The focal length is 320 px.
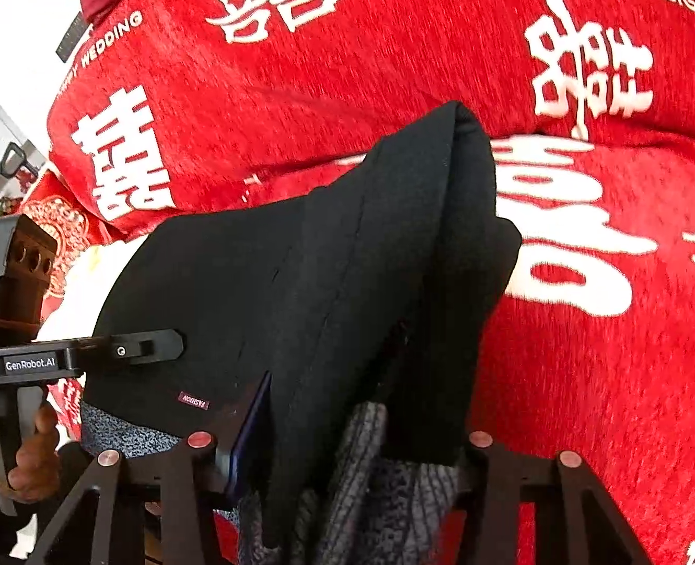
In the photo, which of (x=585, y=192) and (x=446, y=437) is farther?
(x=585, y=192)

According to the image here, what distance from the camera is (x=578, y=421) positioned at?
0.450ft

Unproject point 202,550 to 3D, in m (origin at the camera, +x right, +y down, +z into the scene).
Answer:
(-0.027, 0.049, 0.040)

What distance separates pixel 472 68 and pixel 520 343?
31.1cm

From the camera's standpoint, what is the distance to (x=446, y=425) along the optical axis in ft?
0.268

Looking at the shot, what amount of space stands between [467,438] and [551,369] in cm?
12.4

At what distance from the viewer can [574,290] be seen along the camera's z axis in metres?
0.187

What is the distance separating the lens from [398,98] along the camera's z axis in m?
0.354

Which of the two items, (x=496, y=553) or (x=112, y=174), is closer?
(x=496, y=553)

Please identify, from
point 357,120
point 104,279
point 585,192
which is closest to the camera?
point 585,192

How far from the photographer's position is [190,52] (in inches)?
15.43

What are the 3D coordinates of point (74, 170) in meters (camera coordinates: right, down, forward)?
(-0.773, -0.333, 0.632)

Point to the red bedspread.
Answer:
[582, 97]

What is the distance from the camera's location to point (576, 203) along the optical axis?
239mm

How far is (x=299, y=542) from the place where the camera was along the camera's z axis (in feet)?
0.216

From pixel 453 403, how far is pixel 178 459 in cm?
7.6

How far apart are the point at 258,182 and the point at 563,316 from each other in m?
0.502

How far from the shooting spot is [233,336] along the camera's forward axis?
0.156 m
